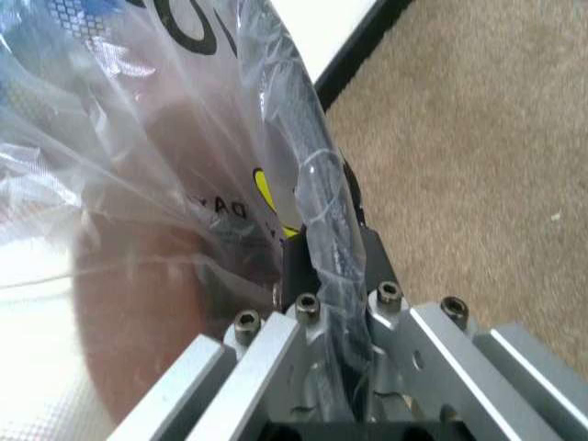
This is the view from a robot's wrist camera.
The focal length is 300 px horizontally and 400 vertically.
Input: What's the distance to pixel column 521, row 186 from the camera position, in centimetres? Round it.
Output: around 34 centimetres
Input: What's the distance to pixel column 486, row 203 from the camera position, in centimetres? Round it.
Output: around 36 centimetres
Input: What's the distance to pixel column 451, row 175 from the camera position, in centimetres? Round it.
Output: around 39 centimetres
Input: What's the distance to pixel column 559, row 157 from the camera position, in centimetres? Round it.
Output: around 33 centimetres
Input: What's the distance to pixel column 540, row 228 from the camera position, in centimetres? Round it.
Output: around 33 centimetres
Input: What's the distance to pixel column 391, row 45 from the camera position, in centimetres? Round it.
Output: around 46 centimetres
